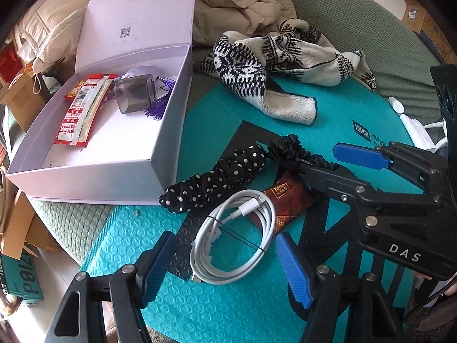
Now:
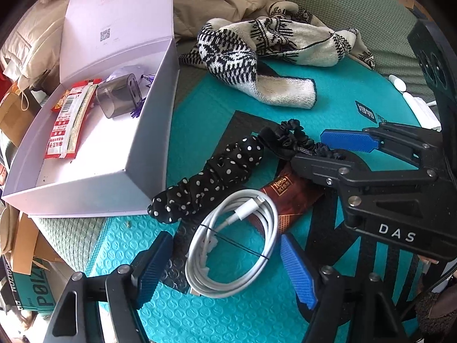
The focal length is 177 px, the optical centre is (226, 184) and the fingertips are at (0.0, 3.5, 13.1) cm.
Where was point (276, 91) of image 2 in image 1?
[281, 106]
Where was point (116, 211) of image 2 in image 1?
[126, 200]
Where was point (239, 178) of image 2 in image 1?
[244, 179]
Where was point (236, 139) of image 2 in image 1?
[242, 145]
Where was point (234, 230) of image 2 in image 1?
[235, 224]
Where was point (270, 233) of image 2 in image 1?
[267, 230]
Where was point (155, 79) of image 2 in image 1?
[176, 82]
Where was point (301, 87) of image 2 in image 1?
[304, 104]
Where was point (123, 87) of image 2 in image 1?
[141, 85]
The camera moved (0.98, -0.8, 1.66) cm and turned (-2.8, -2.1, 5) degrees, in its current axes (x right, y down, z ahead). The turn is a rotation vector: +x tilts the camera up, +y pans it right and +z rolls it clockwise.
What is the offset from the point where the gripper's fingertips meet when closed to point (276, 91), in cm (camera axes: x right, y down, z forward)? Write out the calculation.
In image 1: (281, 106)
Lens distortion: too large to triangulate
Estimated depth ≈ 17.2 cm
Right of the camera ≈ 5.6 cm
Down from the camera ≈ -10.4 cm
From the fingertips = (right, down, depth) - fingertips = (5.6, -10.4, 17.2) - (0.0, 3.5, 13.1) = (5.6, -13.9, 4.1) cm
Between the fingers? no
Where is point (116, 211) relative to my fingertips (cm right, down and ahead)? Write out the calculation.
In image 1: (126, 200)
Lens distortion: too large to triangulate
Estimated depth ≈ 12.2 cm
Right of the camera ≈ -9.0 cm
Down from the camera ≈ 2.2 cm
From the fingertips = (right, down, depth) - fingertips = (-9.0, 2.2, 12.2) - (0.0, 3.5, 13.1) = (-9.0, -1.3, -0.9) cm
Between the fingers? no
